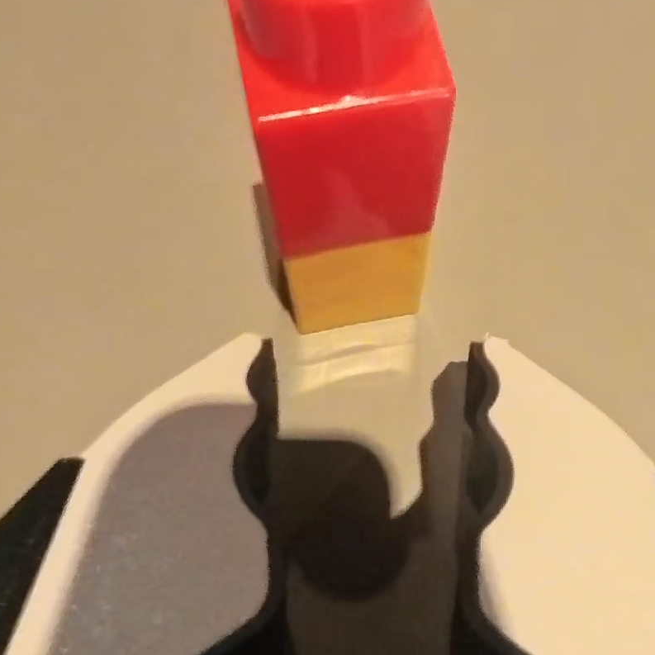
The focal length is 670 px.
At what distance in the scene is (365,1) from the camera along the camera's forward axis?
8.8cm

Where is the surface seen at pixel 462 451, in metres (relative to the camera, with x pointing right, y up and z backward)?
(0.033, -0.031, -0.155)

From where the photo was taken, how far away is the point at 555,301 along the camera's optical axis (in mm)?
170

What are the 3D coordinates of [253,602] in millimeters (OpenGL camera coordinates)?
(-8, -30, -70)

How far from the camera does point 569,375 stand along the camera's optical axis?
16.2 cm

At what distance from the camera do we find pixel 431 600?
5.57 inches

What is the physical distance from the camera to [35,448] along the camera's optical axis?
162 millimetres

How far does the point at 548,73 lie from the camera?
0.661 ft

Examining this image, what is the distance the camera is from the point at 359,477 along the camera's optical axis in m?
0.154

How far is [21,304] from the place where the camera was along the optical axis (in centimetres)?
17.9

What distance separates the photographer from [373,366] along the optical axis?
0.544ft
